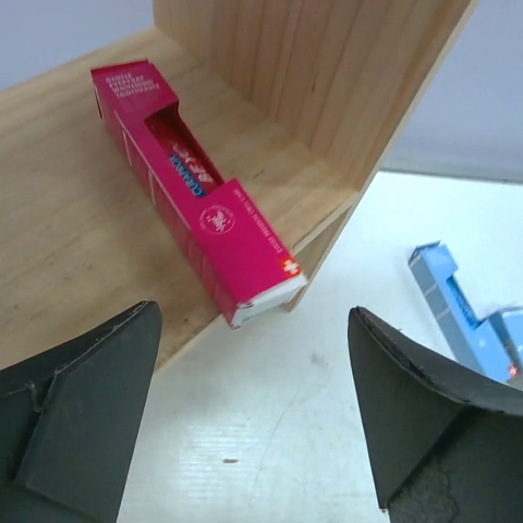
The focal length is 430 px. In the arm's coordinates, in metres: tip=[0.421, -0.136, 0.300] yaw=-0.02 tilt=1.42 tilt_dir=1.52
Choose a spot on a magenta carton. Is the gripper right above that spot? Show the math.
Magenta carton: pixel (194, 196)
Where the gripper would land: (208, 440)
Error right in the image ≈ -0.026 m
Error up in the image ≈ 0.071 m
Image right, in the arm's axes = (cos(yaw), sin(yaw)) = (cos(-0.02), sin(-0.02)) = (1.000, -0.020)
Image up, in the arm's axes = (-sin(yaw), cos(yaw)) = (0.020, 1.000)
Move = error right × image right + error up × image up = -0.026 × (1.000, -0.020) + 0.071 × (0.020, 1.000) = (-0.025, 0.072) m
Target = tip + move = (0.421, -0.136) + (-0.025, 0.072) = (0.396, -0.064) m
Distance to move = √((-0.025)² + 0.072²) = 0.076 m
Lined up (within 0.02 m)? 0.076 ≥ 0.02, so no
